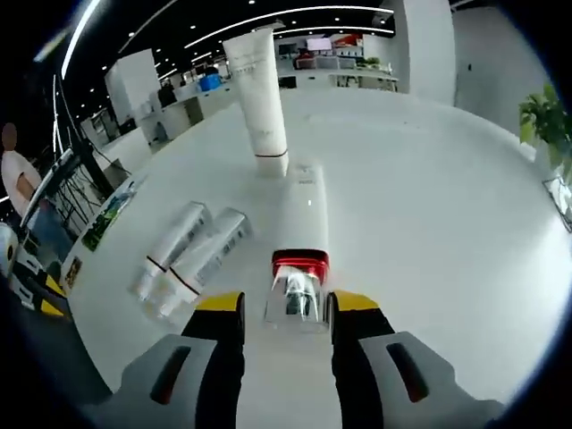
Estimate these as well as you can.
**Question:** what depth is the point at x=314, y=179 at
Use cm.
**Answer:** approx. 17.0 cm

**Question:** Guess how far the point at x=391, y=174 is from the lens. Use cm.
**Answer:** approx. 21.9 cm

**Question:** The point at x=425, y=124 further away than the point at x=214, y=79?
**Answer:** no

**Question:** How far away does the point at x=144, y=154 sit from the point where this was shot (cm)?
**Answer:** approx. 147.0 cm

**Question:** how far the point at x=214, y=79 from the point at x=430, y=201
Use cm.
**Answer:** approx. 319.7 cm

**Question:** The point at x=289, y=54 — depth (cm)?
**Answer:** approx. 367.6 cm

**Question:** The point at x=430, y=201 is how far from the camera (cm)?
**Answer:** approx. 17.5 cm

